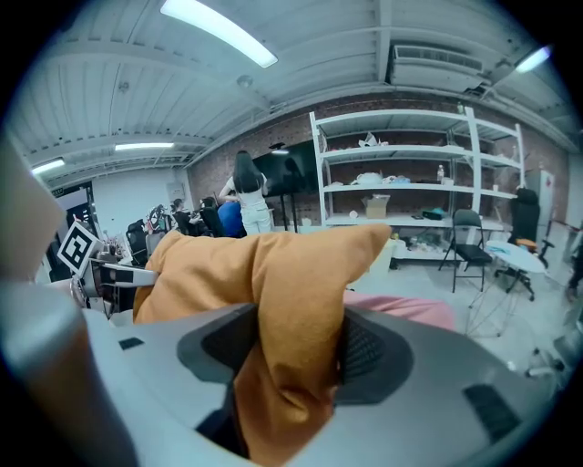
[INFO] which nearer the spot at pixel [406, 241] or the spot at pixel [218, 155]: the spot at pixel [406, 241]
[INFO] which nearer the spot at pixel [272, 109] or the spot at pixel [233, 138]: the spot at pixel [272, 109]
[INFO] which nearer the spot at pixel [240, 119] or the spot at pixel [315, 140]: the spot at pixel [315, 140]
[INFO] depth at the spot at pixel [332, 137]: 182 centimeters
